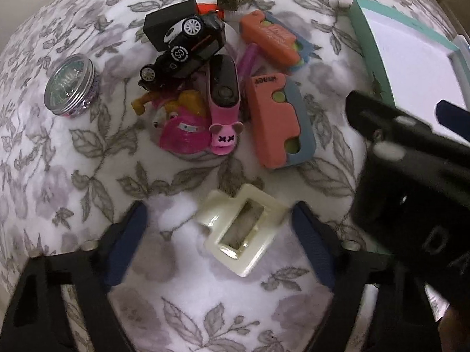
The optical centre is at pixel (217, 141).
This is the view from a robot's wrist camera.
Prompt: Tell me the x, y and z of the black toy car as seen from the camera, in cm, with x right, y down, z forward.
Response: (-1.3, -6.4, 11.0)

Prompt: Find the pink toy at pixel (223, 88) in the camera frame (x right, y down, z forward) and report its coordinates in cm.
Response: (0.3, -3.4, 11.7)

